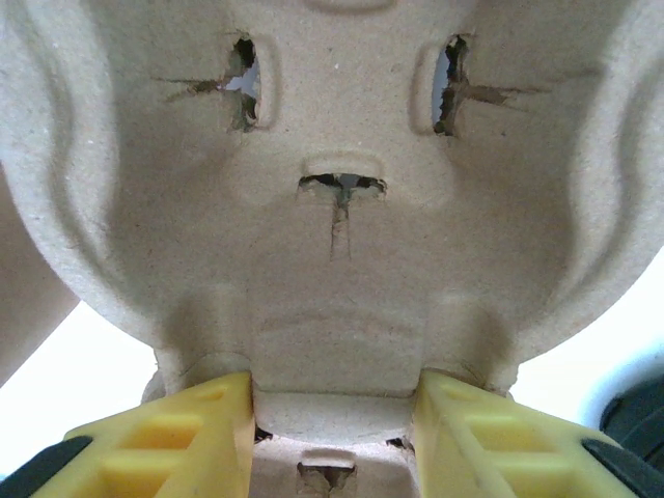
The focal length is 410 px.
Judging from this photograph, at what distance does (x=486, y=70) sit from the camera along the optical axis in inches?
3.34

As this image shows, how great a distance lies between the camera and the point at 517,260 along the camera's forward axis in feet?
0.259

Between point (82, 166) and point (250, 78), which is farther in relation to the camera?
point (250, 78)

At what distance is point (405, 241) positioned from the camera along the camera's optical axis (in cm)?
9.3

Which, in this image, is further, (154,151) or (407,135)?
(407,135)

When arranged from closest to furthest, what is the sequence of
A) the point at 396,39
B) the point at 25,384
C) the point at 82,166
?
the point at 82,166 < the point at 396,39 < the point at 25,384

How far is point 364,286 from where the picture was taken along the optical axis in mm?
81

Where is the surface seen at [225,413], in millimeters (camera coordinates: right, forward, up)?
(-18, 72, -29)

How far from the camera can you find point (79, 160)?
67mm

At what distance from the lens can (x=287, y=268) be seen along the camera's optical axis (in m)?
0.086

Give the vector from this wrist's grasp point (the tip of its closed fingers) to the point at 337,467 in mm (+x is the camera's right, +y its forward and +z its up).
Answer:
(2, 59, -49)

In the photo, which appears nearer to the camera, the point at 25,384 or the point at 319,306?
the point at 319,306

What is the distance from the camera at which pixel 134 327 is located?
0.078m

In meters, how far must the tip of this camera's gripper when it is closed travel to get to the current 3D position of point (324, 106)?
0.069

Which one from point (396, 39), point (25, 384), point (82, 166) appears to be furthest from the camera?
point (25, 384)

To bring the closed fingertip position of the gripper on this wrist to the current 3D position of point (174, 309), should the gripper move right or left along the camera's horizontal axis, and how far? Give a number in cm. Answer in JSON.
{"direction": "left", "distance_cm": 3.2}

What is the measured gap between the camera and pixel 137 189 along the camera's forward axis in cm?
7.6

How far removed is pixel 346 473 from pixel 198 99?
0.455ft

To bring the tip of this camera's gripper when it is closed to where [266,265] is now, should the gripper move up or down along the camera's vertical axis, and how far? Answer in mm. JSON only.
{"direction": "up", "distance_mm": 30}

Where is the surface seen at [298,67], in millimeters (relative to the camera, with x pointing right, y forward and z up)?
(-7, 95, 43)

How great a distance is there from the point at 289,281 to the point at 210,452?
1.33 inches

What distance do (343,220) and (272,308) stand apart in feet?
0.097

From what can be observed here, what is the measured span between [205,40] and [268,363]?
0.220 feet

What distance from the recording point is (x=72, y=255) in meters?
0.072

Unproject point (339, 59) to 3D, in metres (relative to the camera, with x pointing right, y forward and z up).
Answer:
(0.002, 0.094, 0.044)

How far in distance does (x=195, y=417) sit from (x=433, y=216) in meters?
0.069
